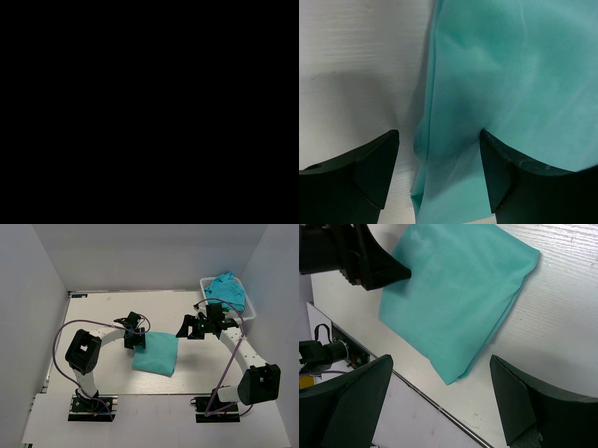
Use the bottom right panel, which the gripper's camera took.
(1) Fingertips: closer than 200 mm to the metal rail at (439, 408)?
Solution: no
